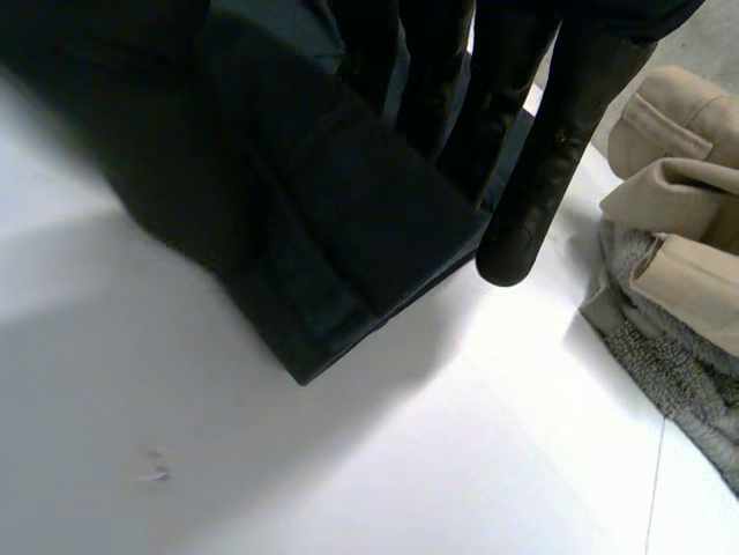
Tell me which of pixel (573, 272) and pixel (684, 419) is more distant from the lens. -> Pixel (573, 272).
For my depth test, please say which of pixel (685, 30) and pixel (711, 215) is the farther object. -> Pixel (685, 30).
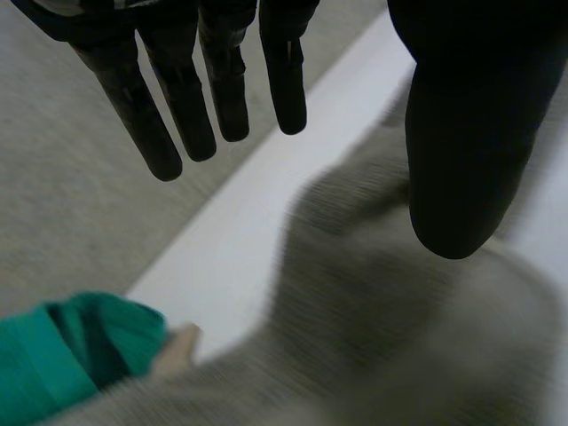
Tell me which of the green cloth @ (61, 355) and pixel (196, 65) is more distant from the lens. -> Pixel (196, 65).
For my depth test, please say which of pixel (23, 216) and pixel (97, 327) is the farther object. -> Pixel (23, 216).
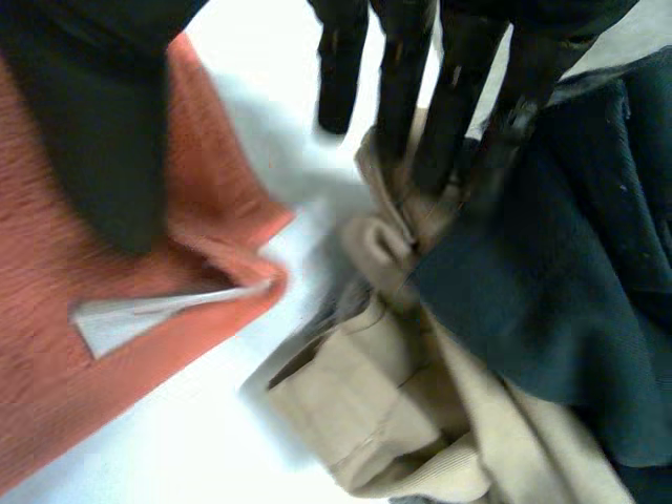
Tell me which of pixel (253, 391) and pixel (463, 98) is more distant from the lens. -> Pixel (253, 391).
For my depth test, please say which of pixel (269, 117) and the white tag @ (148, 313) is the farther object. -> Pixel (269, 117).
